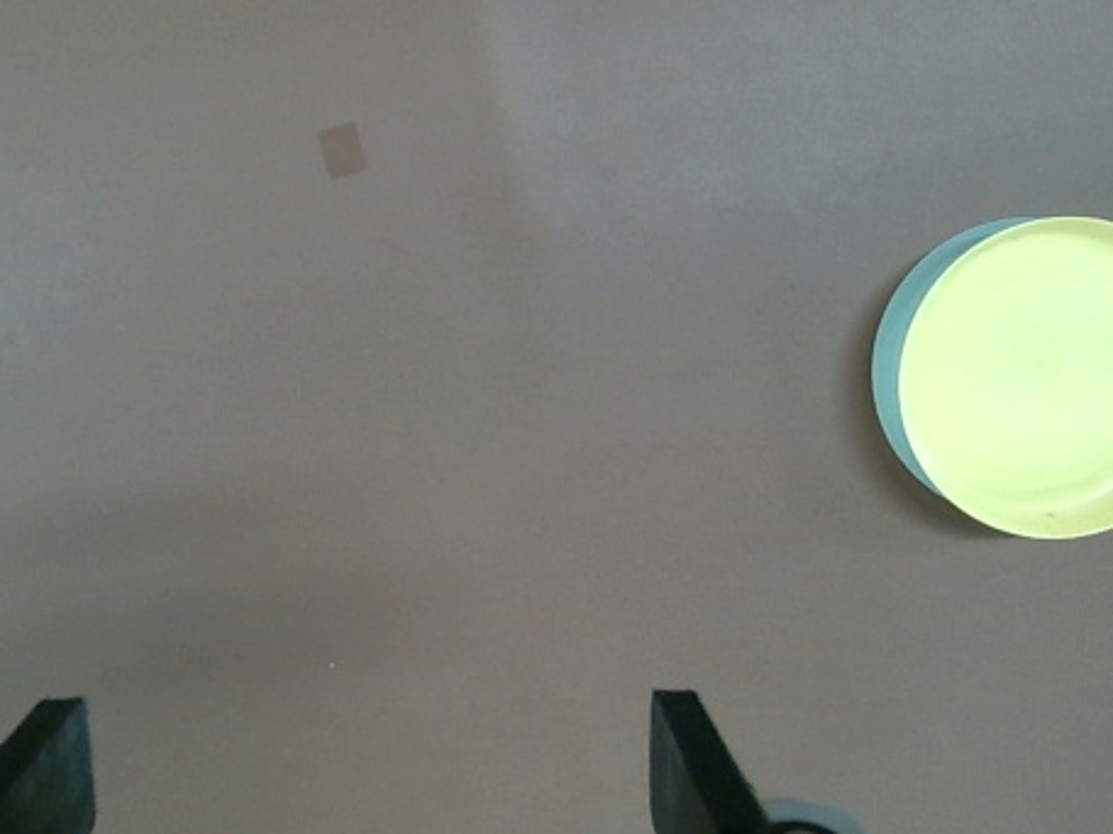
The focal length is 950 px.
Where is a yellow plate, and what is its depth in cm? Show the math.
Pixel: (1053, 362)
Opposite edges: (1053, 218), (1053, 537)
Size in pixels = 537 - 218 = 319 px
Actual size ~ 18.9 cm
Distance from the camera = focal length * actual size / size in pixels = 950 * 18.9 / 319 = 56.3 cm
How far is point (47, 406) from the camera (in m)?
0.582
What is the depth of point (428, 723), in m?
0.592
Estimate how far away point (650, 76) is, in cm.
56.0
